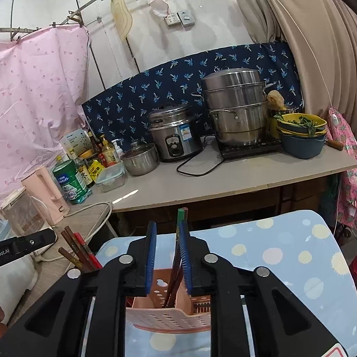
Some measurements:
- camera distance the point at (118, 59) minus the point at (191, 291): 33.9 inches.
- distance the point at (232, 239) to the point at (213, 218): 13.1 inches.
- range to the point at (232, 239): 15.3 inches.
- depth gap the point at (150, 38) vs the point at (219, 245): 17.7 inches.
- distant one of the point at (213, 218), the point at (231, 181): The point at (213, 218).
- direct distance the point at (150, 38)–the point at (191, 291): 49.9 inches.
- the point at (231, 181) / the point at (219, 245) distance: 9.5 inches.
